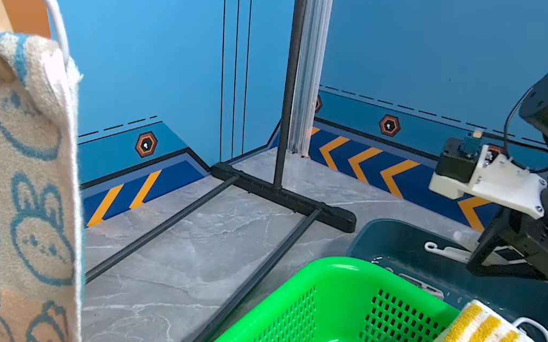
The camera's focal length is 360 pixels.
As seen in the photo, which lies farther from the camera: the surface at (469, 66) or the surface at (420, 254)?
the surface at (469, 66)
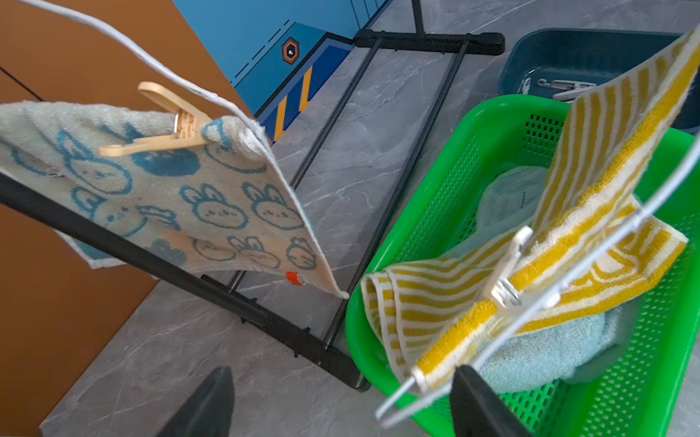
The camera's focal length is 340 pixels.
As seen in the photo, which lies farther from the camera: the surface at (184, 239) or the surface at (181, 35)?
the surface at (181, 35)
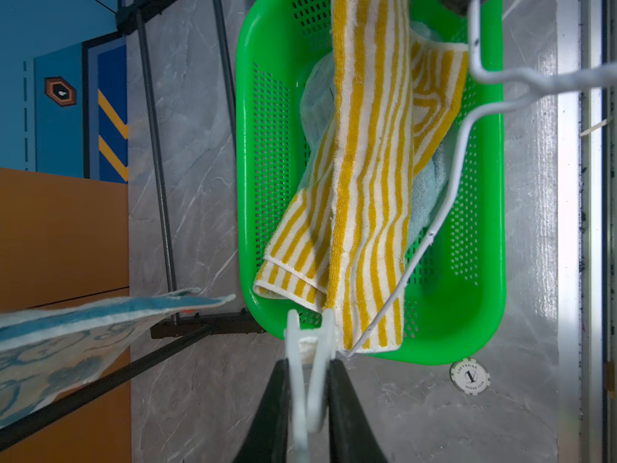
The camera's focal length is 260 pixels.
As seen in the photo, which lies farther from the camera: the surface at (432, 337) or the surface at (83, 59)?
the surface at (83, 59)
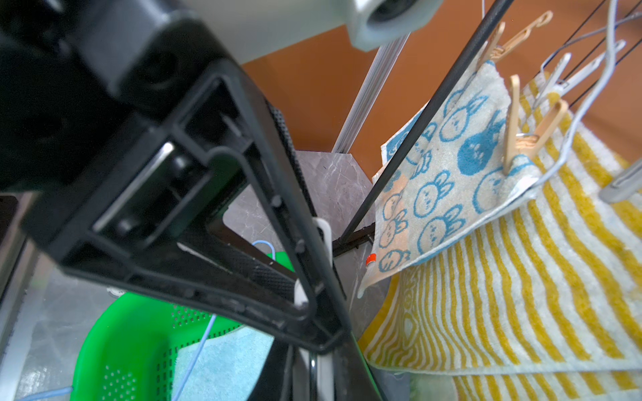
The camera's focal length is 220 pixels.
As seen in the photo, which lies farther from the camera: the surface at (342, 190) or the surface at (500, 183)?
the surface at (342, 190)
